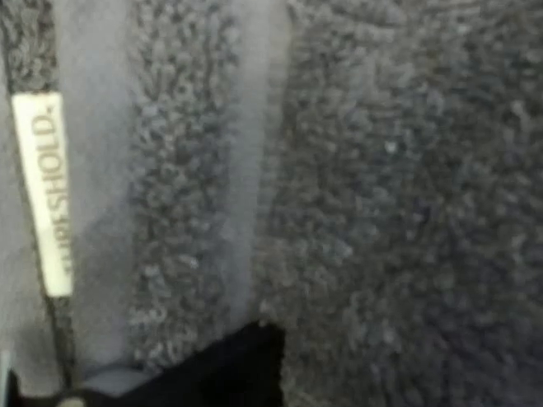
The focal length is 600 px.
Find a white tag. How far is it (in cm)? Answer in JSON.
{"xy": [35, 106], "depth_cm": 11.4}
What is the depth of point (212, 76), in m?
0.112
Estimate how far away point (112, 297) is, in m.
0.125
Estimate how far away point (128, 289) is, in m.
0.124
